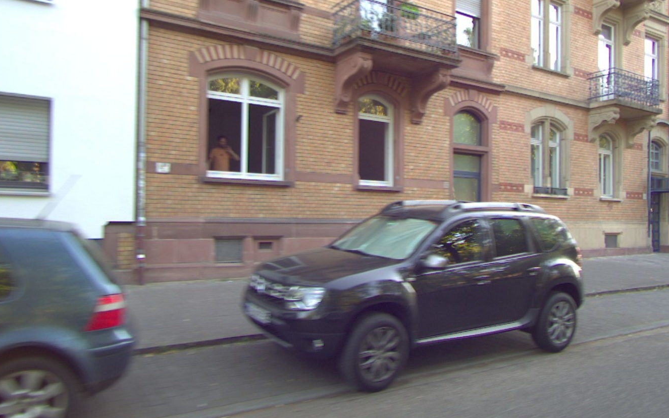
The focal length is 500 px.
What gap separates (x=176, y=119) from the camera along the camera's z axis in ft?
30.0

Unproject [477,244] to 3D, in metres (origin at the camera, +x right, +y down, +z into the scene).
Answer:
(1.53, 0.37, 5.39)

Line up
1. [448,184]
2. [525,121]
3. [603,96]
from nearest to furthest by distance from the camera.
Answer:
1. [448,184]
2. [525,121]
3. [603,96]

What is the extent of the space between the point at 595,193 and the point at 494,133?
201 inches

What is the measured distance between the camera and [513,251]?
5.64 m

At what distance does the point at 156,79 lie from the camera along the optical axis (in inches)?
352

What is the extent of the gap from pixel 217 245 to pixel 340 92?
4.14 metres

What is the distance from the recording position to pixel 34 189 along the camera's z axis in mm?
7743

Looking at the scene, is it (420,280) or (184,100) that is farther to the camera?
(184,100)

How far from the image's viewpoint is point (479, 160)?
13.7 m

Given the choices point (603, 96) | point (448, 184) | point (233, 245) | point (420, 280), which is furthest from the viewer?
point (603, 96)

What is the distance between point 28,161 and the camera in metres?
8.20

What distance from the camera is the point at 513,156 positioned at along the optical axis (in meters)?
14.3

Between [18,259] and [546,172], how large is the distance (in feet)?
48.3

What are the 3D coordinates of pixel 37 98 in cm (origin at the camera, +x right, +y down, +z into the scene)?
(-491, -175, 807)

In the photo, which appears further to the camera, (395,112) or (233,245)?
(395,112)

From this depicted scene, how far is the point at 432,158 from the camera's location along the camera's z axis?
496 inches

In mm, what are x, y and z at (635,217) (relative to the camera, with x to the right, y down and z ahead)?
(10586, 301, 17766)

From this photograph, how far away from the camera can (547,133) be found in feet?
52.4

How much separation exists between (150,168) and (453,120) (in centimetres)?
866

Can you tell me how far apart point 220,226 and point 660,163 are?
17.2 m

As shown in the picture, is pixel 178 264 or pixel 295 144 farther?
pixel 295 144

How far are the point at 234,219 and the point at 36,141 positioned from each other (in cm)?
357
